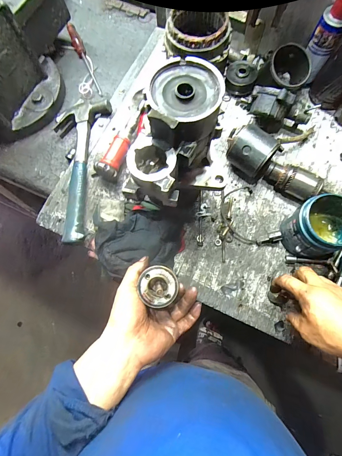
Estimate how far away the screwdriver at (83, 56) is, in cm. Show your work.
Edge pixels: (70, 22), (99, 96)
Physical span parallel to the image plane ≈ 20.2 cm
Apparent span = sqrt((99 - 70)^2 + (96 - 22)^2) = 79 px
Focal length ≈ 250 px
Distance from the camera = focal length * physical span / apparent span = 250 * 20.2 / 79 = 63.9 cm
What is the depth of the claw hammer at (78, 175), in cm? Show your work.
Edge pixels: (94, 101), (63, 243)
Physical span parallel to the image plane ≈ 30.3 cm
Apparent span = sqrt((94 - 63)^2 + (243 - 101)^2) = 145 px
Distance from the camera = focal length * physical span / apparent span = 250 * 30.3 / 145 = 52.2 cm
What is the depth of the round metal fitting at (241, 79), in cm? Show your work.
Edge pixels: (241, 60), (241, 97)
Physical span parallel to the image plane ≈ 8.3 cm
Apparent span = 97 - 60 = 37 px
Distance from the camera = focal length * physical span / apparent span = 250 * 8.3 / 37 = 56.1 cm
